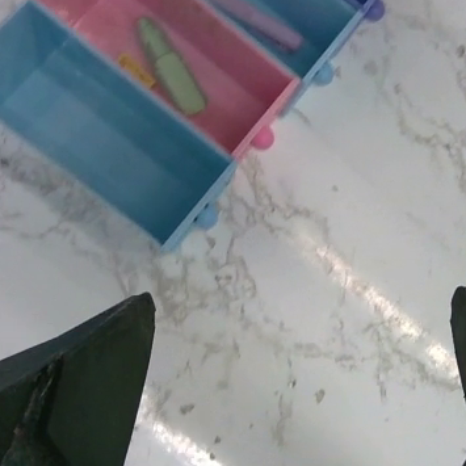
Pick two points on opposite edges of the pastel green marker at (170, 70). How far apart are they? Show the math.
True span ≈ 8.7 cm
Endpoints: (138, 19), (198, 114)
Apparent span = √((198 − 138)² + (114 − 19)²) = 112 px
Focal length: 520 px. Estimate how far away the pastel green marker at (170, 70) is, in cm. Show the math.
Distance from the camera = focal length × true span / apparent span = 520 × 8.7 / 112 = 40.4 cm
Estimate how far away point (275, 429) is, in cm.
40.1
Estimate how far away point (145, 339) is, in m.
0.141
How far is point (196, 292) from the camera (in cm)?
39.7
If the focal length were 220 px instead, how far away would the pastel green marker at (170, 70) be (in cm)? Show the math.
Distance from the camera = focal length × true span / apparent span = 220 × 8.7 / 112 = 17.1 cm
